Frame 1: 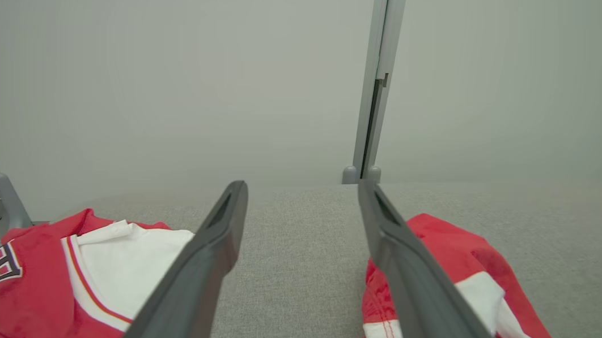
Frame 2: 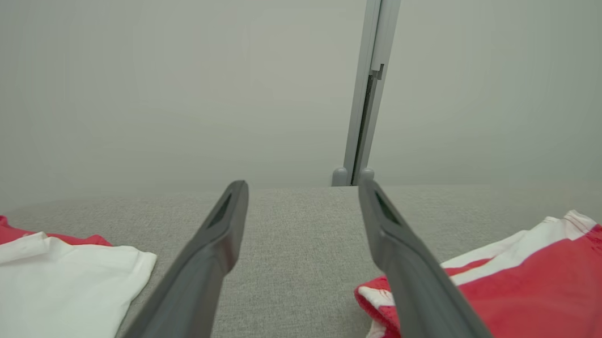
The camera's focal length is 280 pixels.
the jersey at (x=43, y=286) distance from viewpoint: 8.0in
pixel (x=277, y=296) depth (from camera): 8.6in
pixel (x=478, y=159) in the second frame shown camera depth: 30.4in
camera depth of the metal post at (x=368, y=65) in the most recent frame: 24.8in
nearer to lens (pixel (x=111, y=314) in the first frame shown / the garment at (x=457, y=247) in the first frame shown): the garment at (x=457, y=247) in the first frame shown
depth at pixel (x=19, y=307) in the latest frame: 7.3in
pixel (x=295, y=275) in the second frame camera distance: 9.4in
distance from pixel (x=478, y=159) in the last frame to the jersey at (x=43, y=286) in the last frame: 35.7in
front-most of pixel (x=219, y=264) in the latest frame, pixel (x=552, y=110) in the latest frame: pixel (x=219, y=264) in the latest frame
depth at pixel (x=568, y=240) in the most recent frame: 10.6in
